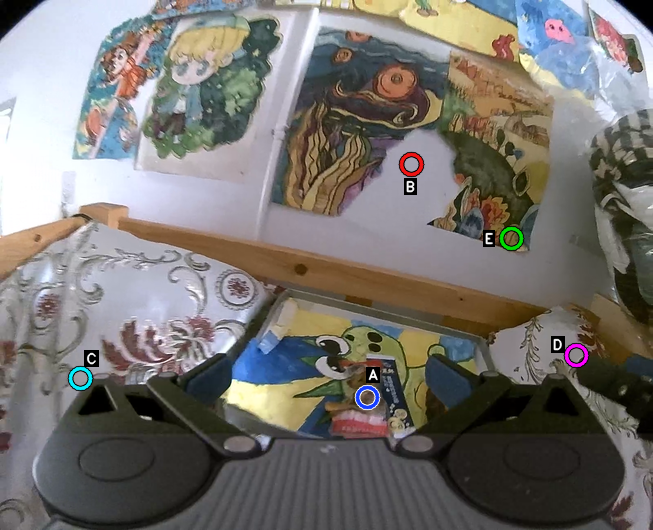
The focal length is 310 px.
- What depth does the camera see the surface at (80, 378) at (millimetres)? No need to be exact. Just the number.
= 218
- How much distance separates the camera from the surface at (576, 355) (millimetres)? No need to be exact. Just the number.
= 338
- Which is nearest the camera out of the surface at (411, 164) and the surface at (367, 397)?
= surface at (367, 397)
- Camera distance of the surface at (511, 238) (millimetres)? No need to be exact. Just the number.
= 533
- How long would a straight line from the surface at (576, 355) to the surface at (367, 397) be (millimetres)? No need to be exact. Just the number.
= 335
